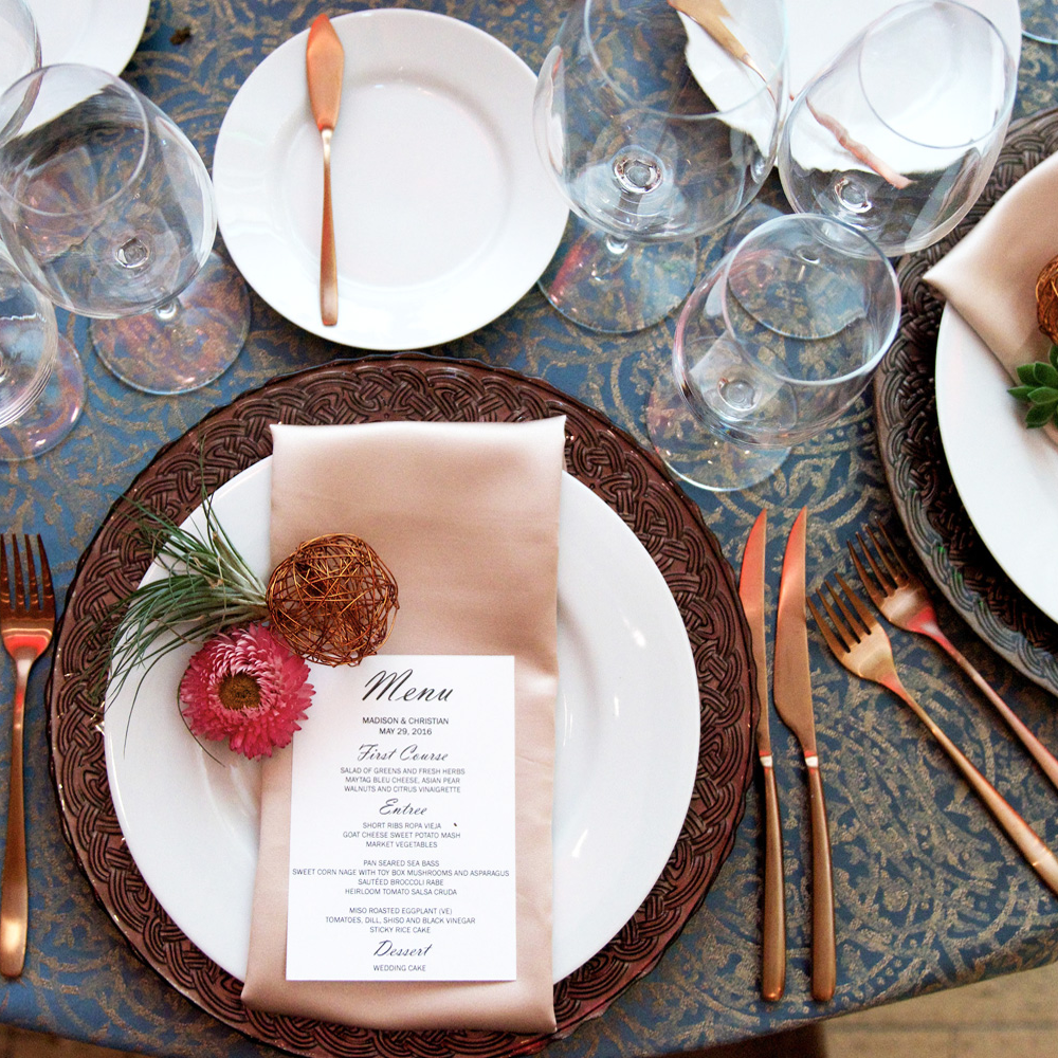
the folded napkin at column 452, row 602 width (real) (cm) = 13.0
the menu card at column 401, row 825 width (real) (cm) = 9.7
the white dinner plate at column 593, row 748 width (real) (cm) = 26.5
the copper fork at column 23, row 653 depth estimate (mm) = 588
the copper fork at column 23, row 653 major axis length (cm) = 20.8
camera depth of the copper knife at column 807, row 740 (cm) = 58.6
